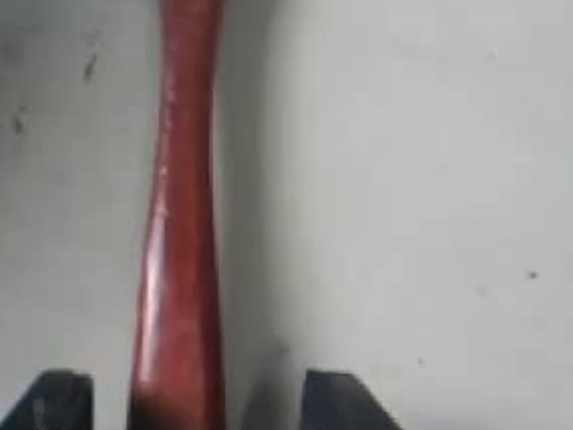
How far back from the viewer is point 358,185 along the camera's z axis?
0.499 feet

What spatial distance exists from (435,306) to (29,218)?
61 millimetres

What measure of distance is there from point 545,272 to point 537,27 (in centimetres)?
4.0

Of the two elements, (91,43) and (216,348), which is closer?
(216,348)

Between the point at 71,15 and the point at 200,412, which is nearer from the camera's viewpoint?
the point at 200,412

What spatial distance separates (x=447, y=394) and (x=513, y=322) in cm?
1.5

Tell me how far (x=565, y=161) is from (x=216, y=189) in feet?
0.177

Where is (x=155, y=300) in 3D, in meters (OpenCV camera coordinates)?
(-0.017, 0.011, 0.131)

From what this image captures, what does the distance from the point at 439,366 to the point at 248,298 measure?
0.029 m

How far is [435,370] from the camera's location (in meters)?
0.146

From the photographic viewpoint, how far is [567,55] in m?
0.162

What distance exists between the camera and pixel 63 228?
145 millimetres

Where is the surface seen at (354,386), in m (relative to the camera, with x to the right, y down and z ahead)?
(0.008, 0.019, 0.114)

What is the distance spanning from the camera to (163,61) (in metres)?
0.141

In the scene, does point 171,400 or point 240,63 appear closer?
point 171,400

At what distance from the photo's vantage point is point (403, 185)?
15.3cm

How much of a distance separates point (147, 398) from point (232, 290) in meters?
0.024

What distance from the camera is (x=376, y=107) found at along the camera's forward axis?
0.511ft

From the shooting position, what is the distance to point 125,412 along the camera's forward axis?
0.457 ft

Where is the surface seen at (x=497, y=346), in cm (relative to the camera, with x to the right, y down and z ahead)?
(3.0, 1.9, 14.8)

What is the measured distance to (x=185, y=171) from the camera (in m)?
0.135
